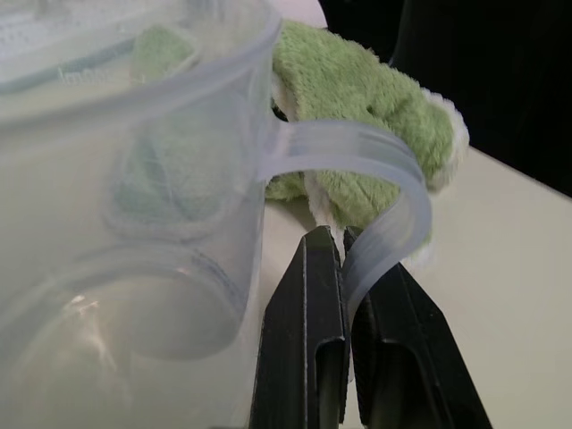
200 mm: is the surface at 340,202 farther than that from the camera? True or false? false
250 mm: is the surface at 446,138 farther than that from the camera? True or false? false
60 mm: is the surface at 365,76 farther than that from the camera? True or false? true
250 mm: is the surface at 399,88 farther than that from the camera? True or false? false
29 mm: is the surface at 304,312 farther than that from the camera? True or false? true
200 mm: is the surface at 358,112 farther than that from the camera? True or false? false
